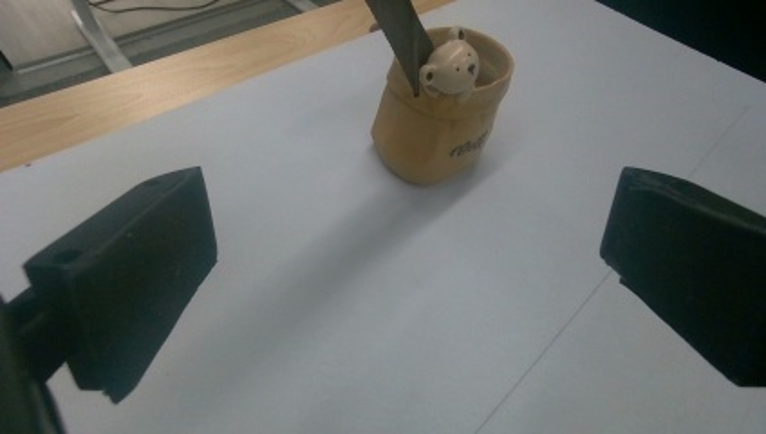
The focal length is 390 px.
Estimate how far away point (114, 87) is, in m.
0.33
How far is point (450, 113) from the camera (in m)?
0.23
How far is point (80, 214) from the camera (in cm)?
23.6
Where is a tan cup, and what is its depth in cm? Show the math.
Pixel: (432, 131)
Opposite edges: (387, 84), (491, 126)
Size in the image = √((491 − 387)² + (126 − 84)²) = 112 px
Actual size ≈ 7.3 cm
Depth = focal length × actual size ÷ size in the image = 390 × 7.3 ÷ 112 = 25.4 cm
